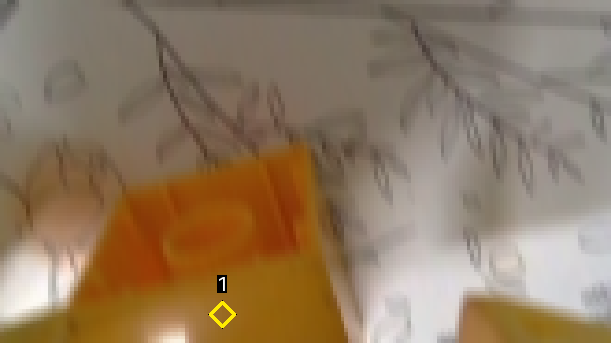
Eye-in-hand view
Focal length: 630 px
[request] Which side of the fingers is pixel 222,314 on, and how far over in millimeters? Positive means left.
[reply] 8
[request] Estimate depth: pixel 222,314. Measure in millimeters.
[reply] 77
